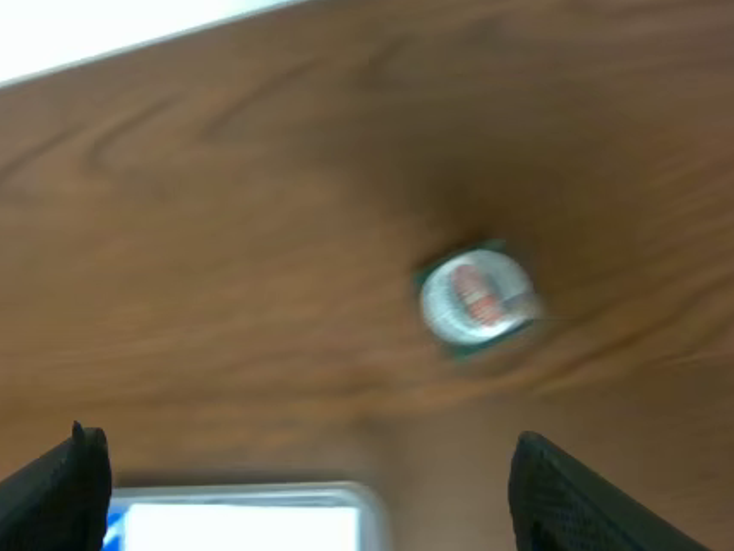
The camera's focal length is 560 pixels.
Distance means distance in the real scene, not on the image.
Prompt: Measure the straight-line distance from the point at (393, 486) to the point at (146, 124).
Response: 13.2 inches.

Prompt: How far off is the point at (393, 486) from whoever took this picture?
Response: 13.8 inches.

Prompt: I'd like to know the distance between the point at (40, 69) and the point at (235, 359).
Response: 12.6 inches.

Prompt: Is distance camera to the point at (40, 69) smaller than 24 inches?
Response: Yes.

Prompt: i need the depth for the point at (4, 6)
Response: 15.5 inches.

